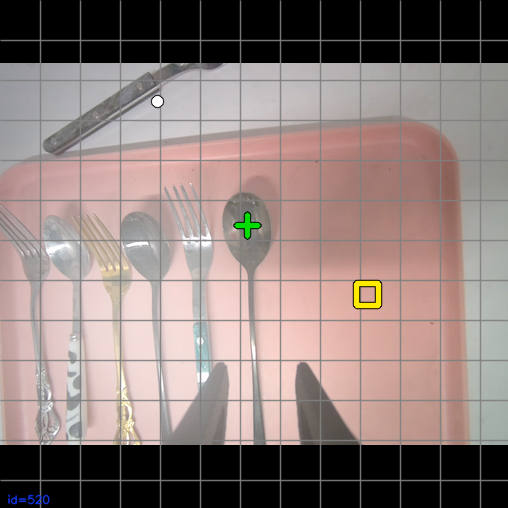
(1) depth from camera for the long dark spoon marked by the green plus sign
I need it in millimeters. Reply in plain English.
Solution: Relative to the camera, the long dark spoon marked by the green plus sign sits at a depth of 157 millimeters.
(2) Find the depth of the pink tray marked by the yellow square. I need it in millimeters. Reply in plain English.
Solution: Along the camera's viewing axis, the pink tray marked by the yellow square is 166 millimeters out.
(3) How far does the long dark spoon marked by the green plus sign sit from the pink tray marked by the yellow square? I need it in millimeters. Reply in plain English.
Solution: distance from the pink tray marked by the yellow square to the long dark spoon marked by the green plus sign is roughly 106 millimeters
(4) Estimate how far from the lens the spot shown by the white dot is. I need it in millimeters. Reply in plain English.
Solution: The spot shown by the white dot is at a depth of 189 millimeters.
